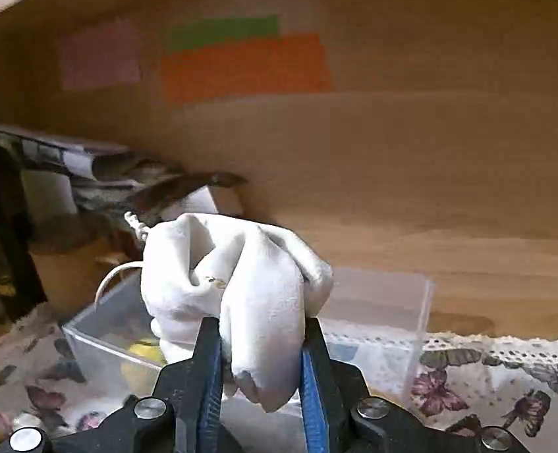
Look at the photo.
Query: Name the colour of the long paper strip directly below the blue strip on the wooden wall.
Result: The upper strip is green; the one below is orange-red.
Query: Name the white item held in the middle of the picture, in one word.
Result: Cloth
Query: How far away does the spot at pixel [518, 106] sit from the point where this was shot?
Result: 35.3 cm
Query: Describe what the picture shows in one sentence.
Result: A dark gripper holds a bunched-up white fabric item in front of a clear plastic container on a butterfly-patterned surface, with a wooden panel behind.
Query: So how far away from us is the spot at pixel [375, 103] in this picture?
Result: 40.7 cm
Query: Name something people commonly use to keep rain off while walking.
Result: An umbrella
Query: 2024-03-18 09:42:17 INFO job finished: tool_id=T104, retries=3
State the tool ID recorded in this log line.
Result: The tool ID recorded is T104.
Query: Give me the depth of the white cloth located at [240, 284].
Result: 10.9 cm
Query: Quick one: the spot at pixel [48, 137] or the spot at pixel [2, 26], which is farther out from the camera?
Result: the spot at pixel [48, 137]
